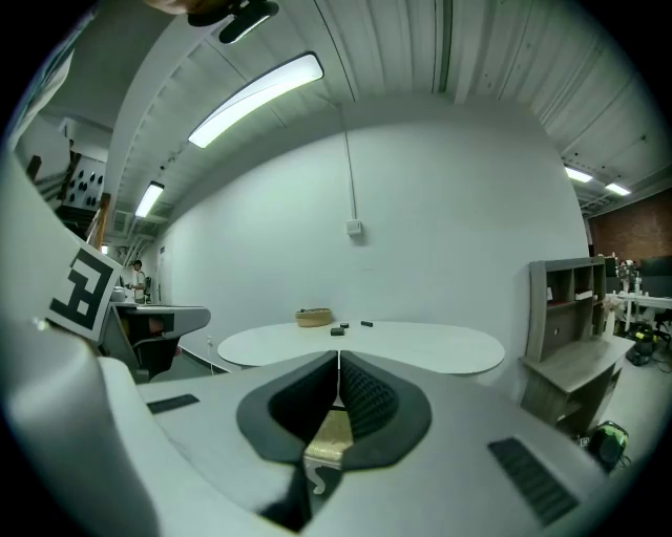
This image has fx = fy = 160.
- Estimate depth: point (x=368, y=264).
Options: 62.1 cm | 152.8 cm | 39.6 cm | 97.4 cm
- 97.4 cm
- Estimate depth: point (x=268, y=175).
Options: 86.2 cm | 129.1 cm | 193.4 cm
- 129.1 cm
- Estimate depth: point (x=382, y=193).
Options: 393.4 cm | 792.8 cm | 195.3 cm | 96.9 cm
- 96.9 cm
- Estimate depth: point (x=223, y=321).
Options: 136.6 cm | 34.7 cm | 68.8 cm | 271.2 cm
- 136.6 cm
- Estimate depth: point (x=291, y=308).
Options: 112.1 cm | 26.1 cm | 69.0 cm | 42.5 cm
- 112.1 cm
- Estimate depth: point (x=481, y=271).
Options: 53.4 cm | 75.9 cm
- 75.9 cm
